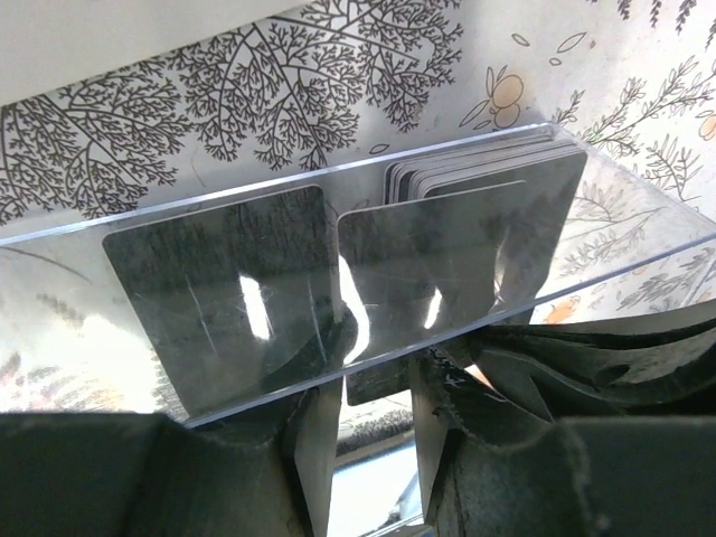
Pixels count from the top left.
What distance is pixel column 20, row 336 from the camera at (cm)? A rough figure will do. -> Roughly 13 cm
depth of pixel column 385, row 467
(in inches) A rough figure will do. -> Roughly 10 in
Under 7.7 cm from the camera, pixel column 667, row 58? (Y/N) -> N
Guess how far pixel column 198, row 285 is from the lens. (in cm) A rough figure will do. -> Roughly 14 cm
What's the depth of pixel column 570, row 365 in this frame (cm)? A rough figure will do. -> Roughly 12 cm
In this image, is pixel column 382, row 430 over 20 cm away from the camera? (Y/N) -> Y
